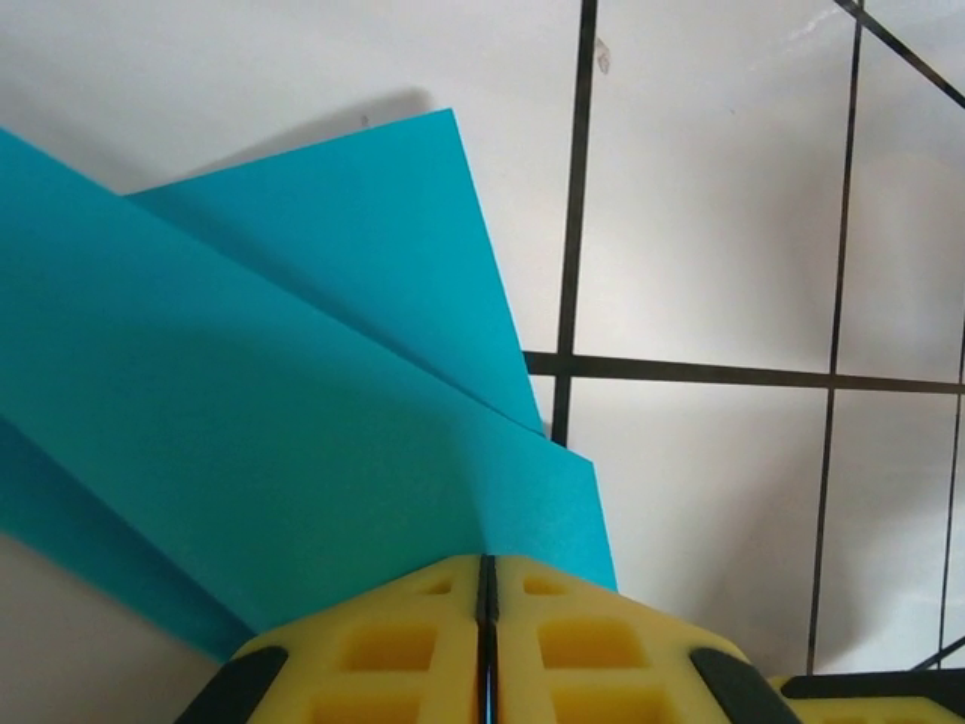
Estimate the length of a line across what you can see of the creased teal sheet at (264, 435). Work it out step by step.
Actual size: about 3.0 cm
Endpoints: (187, 572), (331, 319)
Size in pixels = sqrt((331 - 187)^2 + (572 - 319)^2) = 291 px
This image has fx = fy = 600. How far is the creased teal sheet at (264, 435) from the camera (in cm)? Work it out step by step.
Distance = focal length * actual size / size in pixels = 600 * 3.0 / 291 = 6.2 cm
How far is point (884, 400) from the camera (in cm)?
18.2
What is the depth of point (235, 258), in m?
0.067
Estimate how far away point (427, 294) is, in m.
0.078
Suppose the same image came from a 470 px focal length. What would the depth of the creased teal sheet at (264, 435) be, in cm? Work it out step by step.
Distance = focal length * actual size / size in pixels = 470 * 3.0 / 291 = 4.8 cm
